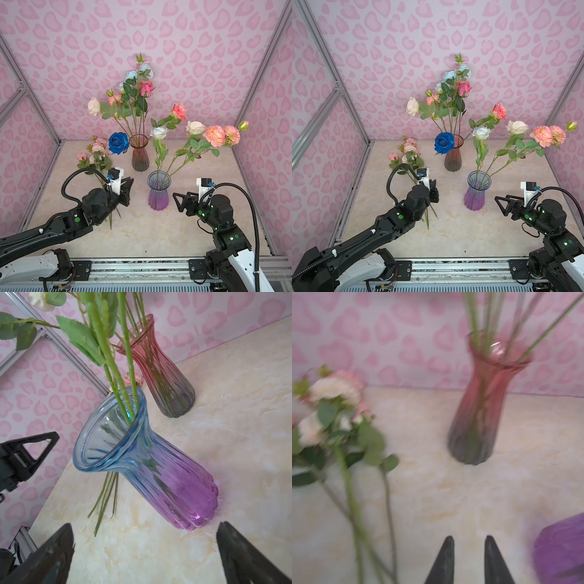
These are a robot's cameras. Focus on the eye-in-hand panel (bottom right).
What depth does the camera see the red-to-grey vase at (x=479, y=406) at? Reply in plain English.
Close to 30 cm.
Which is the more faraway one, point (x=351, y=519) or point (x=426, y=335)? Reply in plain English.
Point (x=426, y=335) is more distant.
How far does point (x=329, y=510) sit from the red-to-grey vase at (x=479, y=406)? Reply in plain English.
Close to 28 cm.
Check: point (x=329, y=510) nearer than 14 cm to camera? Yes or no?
No
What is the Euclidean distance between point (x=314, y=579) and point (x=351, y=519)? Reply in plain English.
They're about 7 cm apart.
